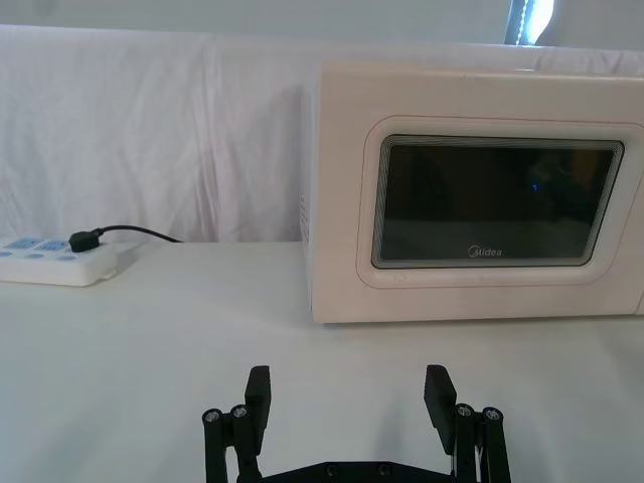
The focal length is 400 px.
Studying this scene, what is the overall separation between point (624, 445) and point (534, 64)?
0.580 metres

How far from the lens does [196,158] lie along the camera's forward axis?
0.646m

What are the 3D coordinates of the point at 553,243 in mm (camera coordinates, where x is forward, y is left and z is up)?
(403, -232, -2)

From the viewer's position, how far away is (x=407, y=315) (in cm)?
40.8

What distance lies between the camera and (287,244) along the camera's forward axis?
0.641 meters

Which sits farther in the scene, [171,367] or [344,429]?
[171,367]

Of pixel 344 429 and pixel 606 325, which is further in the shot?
pixel 606 325

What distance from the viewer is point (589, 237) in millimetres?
405

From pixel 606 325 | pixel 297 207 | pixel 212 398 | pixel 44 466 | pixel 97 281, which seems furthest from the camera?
pixel 297 207

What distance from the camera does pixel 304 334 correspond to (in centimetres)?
40.4

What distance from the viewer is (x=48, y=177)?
0.631 m

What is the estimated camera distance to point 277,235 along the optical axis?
0.709m

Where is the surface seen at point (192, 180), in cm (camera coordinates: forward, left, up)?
(65.8, 21.9, 10.0)

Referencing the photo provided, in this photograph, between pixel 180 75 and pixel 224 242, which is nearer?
pixel 180 75

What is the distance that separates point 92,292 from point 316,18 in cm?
66.5

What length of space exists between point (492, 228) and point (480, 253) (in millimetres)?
27

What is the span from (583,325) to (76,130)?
73.8 cm

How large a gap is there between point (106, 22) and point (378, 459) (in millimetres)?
875

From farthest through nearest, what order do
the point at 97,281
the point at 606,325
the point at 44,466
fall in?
the point at 97,281
the point at 606,325
the point at 44,466

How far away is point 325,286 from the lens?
38.5 centimetres

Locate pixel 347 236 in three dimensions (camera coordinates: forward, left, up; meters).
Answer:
(0.368, -0.020, 0.004)

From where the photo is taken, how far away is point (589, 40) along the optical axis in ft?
2.865

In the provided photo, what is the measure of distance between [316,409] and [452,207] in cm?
21.5
